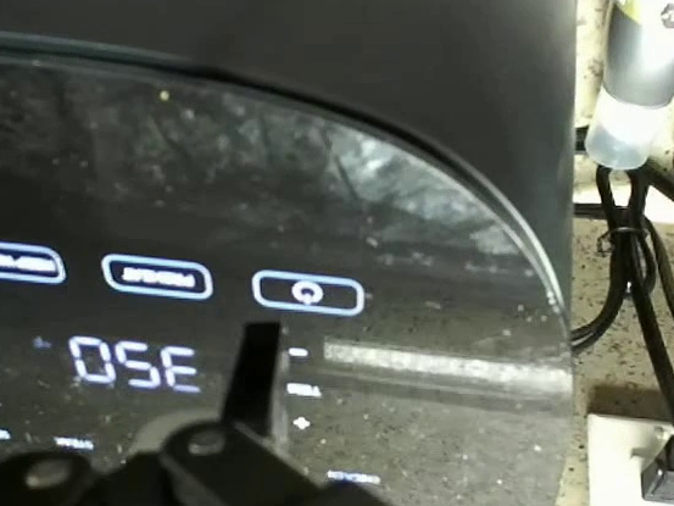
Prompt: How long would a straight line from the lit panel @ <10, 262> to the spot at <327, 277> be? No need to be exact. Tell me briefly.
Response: 69 mm or so.

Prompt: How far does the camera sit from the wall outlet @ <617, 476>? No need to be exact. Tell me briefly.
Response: 425 mm or so.

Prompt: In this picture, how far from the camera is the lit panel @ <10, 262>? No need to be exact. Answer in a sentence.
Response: It's roughly 195 mm from the lens.

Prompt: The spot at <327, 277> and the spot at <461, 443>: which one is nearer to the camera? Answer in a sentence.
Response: It looks like the spot at <327, 277> is nearer.

